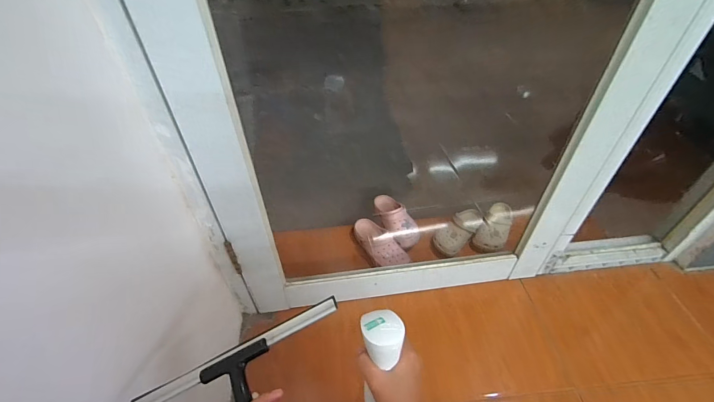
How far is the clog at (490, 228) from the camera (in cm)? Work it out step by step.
Edges: (509, 205), (481, 252)
Real span ~ 20.3 cm
Span in the image = sqrt((509 - 481)**2 + (252 - 205)**2) = 55 px
Focal length ~ 340 px
Depth = focal length * real span / span in the image = 340 * 20.3 / 55 = 125.5 cm
